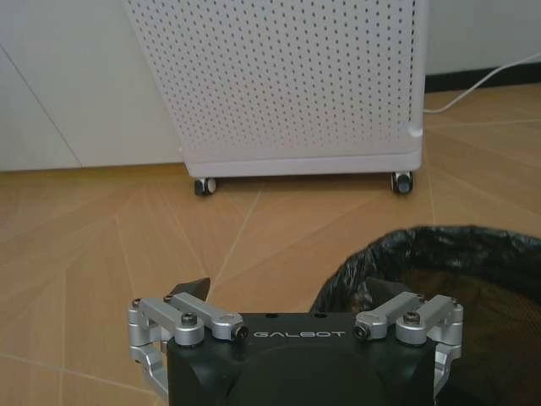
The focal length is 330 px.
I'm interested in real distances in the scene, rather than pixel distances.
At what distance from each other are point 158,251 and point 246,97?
386mm

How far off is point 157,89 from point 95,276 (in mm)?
431

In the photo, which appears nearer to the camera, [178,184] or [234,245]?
[234,245]

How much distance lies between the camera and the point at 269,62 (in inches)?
24.22

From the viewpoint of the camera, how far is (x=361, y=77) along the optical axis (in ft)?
1.935

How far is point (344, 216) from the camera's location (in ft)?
2.287

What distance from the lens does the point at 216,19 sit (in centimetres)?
59.1

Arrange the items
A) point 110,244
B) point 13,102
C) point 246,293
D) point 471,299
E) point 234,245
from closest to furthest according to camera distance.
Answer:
1. point 471,299
2. point 246,293
3. point 234,245
4. point 110,244
5. point 13,102

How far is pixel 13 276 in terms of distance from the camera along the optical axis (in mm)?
780

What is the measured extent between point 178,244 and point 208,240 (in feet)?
0.232

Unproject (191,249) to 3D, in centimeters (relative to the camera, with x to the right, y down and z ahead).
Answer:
(-17.4, 9.3, 72.0)

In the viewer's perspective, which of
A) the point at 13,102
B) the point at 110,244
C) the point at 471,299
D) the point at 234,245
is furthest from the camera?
the point at 13,102

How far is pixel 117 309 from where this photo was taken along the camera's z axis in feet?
2.080

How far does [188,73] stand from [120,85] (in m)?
0.219

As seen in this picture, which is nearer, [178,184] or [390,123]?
[390,123]

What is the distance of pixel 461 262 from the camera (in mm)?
282

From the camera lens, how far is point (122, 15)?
67.0cm

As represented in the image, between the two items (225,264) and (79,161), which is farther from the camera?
(79,161)

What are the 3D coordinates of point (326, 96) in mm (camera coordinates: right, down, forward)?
(104, -209, 629)

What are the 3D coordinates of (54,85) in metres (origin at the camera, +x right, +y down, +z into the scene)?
(-0.552, -0.310, 0.834)

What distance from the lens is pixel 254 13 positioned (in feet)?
1.862

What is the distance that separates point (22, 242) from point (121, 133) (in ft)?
1.309

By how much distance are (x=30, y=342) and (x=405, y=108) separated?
0.822 metres
